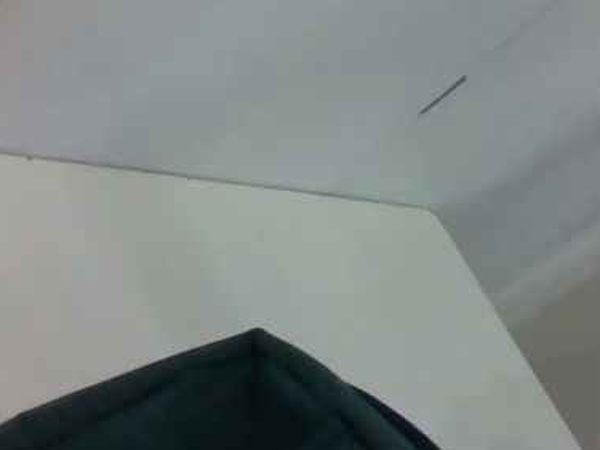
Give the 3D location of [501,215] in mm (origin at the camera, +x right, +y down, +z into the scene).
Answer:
(222, -11, 1069)

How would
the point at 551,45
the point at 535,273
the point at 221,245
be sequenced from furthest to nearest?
the point at 535,273 > the point at 551,45 > the point at 221,245

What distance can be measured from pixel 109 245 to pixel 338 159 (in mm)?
238

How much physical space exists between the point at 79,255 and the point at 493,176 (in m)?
0.525

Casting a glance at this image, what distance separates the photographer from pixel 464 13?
61.6 cm

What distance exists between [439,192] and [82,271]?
46.5 cm

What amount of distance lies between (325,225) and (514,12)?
0.697 feet

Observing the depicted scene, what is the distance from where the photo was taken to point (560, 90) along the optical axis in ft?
2.679

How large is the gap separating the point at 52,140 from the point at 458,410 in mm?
380

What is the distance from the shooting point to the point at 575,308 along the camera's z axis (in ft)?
5.330

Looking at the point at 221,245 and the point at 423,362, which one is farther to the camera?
the point at 423,362

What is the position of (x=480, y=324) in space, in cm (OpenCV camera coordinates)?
(16.2, 8.9, 86.9)

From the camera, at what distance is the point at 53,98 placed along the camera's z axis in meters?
0.494

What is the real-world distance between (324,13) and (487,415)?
38.1 centimetres

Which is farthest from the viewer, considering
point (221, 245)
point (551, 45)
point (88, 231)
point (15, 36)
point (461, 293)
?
point (461, 293)

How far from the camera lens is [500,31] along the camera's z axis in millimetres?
663

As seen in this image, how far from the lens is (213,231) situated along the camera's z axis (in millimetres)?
627

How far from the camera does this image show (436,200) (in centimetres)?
92.0

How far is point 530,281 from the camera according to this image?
142.9 centimetres

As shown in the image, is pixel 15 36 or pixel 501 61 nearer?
pixel 15 36

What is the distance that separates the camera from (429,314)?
80.1cm

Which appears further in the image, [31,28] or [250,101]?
[250,101]

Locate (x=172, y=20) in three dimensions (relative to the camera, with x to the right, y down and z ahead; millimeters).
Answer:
(-62, -100, 483)
